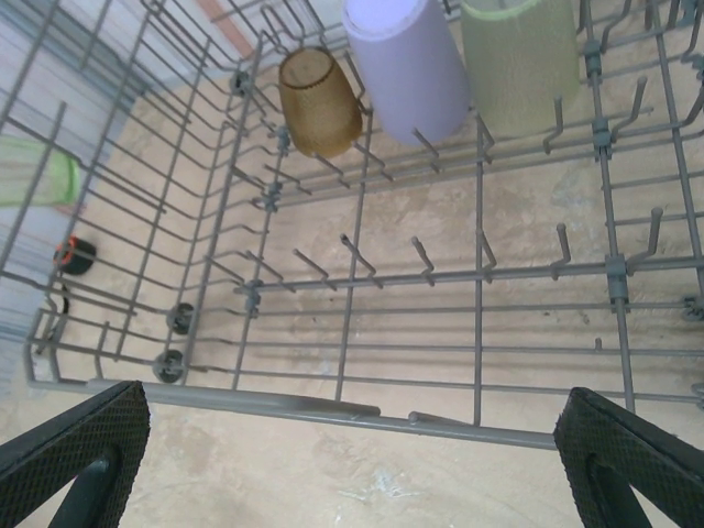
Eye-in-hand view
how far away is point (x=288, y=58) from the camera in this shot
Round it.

0.38 m.

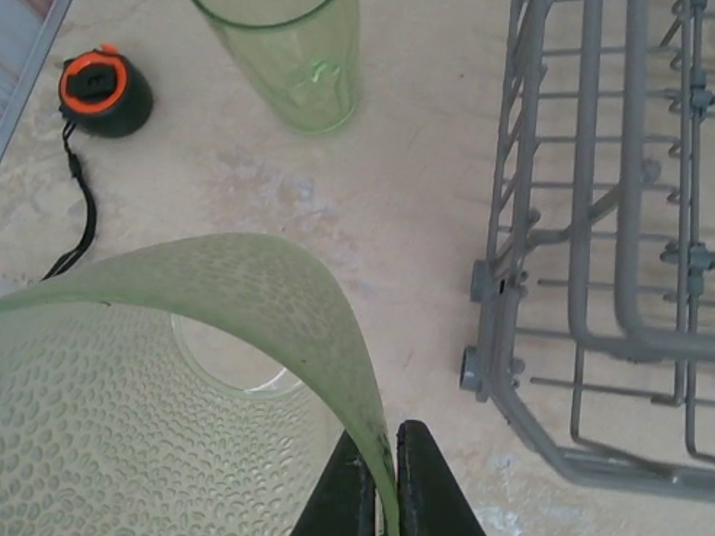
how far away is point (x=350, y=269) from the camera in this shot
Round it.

0.37 m.

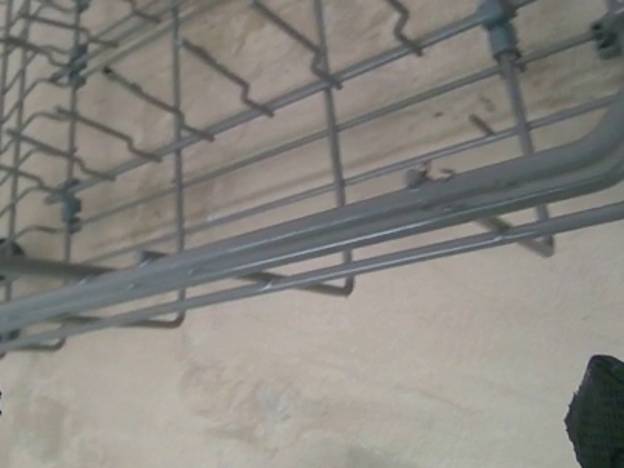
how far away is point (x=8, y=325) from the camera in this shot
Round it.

0.23 m.

